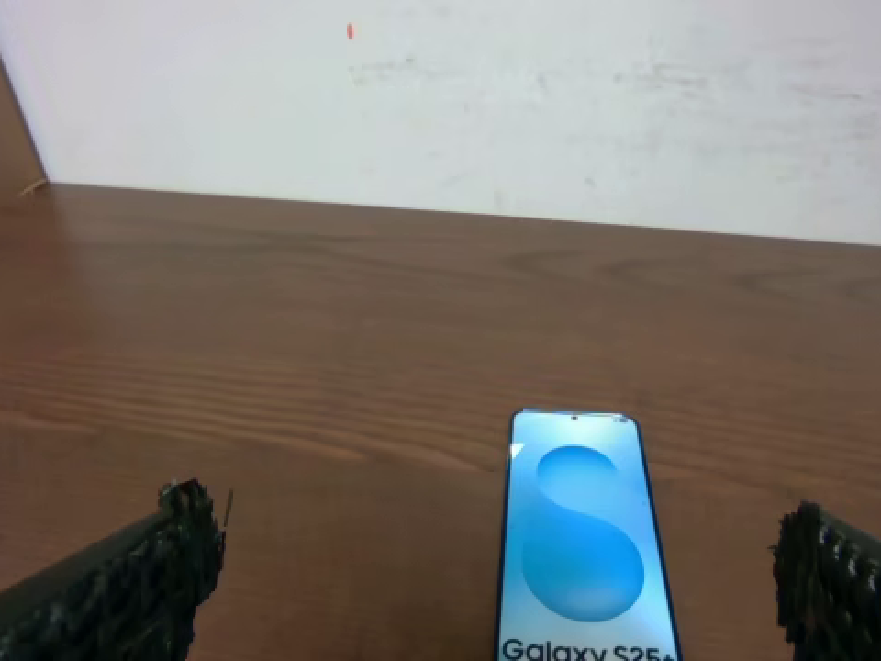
<question>gripper pushed 0.2 metres where it points... still short of the phone seen at <586, 608>? (Y/N)</question>
<answer>N.</answer>
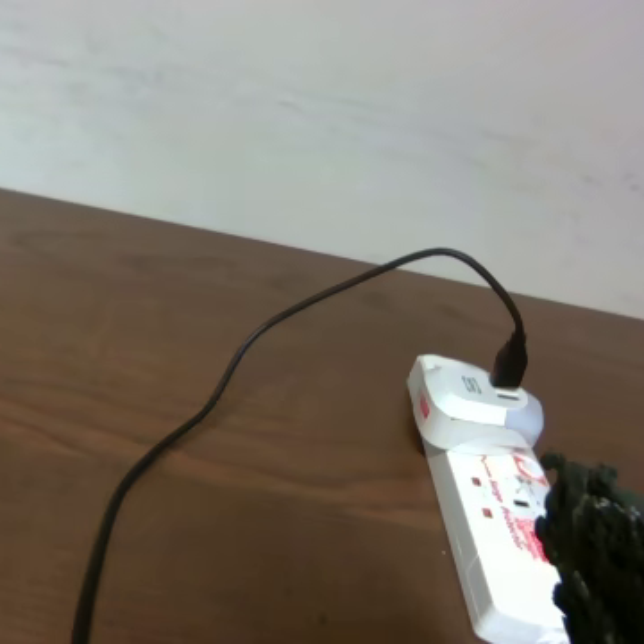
<question>gripper pushed 0.1 metres where it points... still short of the power strip seen at <478, 421>? (Y/N)</question>
<answer>Y.</answer>
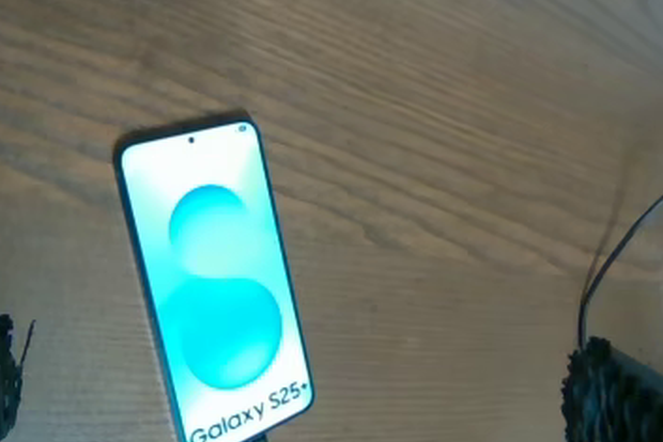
<question>gripper pushed 0.09 metres where it points... still short of the phone seen at <194, 177>? (Y/N)</question>
<answer>Y.</answer>
